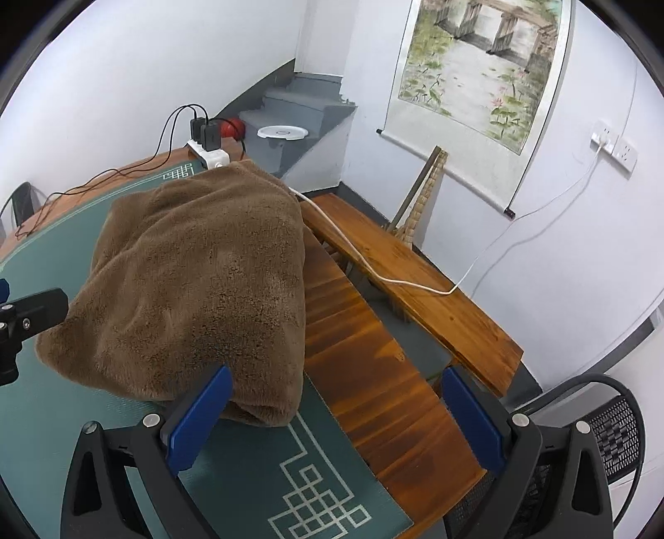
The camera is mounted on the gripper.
The surface at <192, 203> and the surface at <489, 328> sit about 839 mm from each other.
Relative to the camera, the surface at <274, 443> sits at a depth of 185 mm.
The scene depth at the surface at <489, 328> is 718 mm.
As far as I can tell, the surface at <285, 135> is 1200 mm from the camera.
